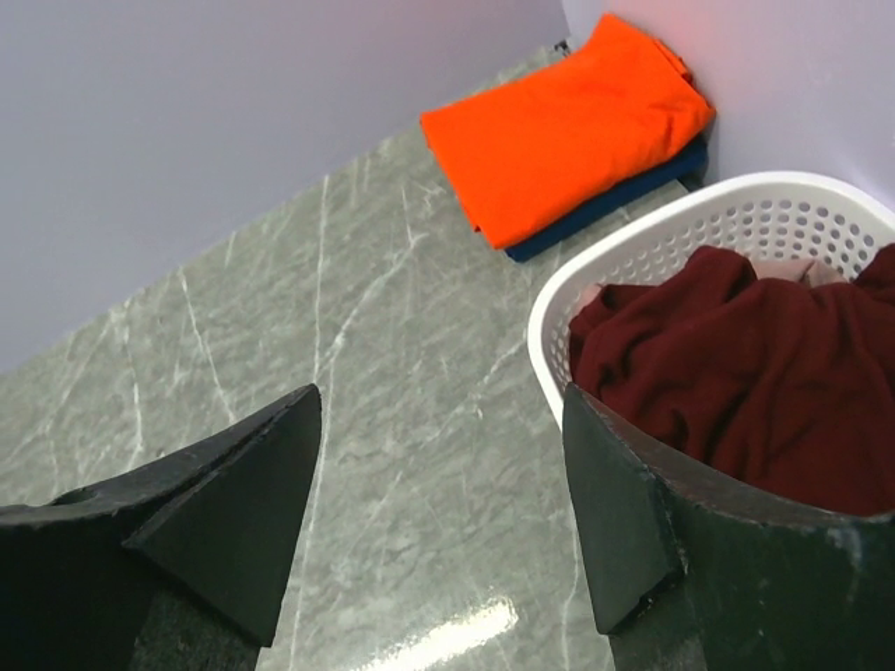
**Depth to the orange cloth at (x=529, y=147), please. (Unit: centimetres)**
roughly 52.6 centimetres

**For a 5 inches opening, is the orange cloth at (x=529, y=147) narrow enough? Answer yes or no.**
no

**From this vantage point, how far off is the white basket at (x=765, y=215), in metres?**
roughly 0.397 metres

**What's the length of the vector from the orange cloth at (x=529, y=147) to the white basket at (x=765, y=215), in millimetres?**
roughly 223 millimetres

